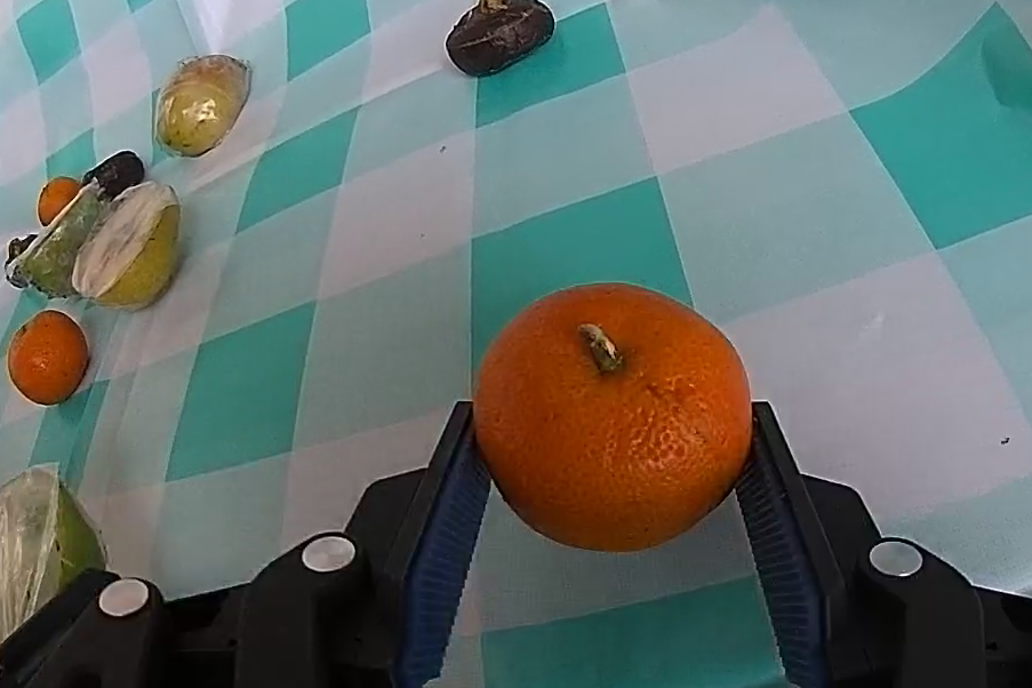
[request] Quick one: depth of the dark fruit located at (508,25)?
Options: 25.7 cm | 13.0 cm
[reply] 25.7 cm
[request] Would you mind estimating how wide the orange located at (609,401) is?
Options: 1.4 cm | 4.2 cm | 2.4 cm | 0.8 cm
[reply] 4.2 cm
[request] How far is the orange located at (609,401) from where the picture was taken?
Options: 9.8 cm | 3.0 cm | 5.5 cm
[reply] 9.8 cm
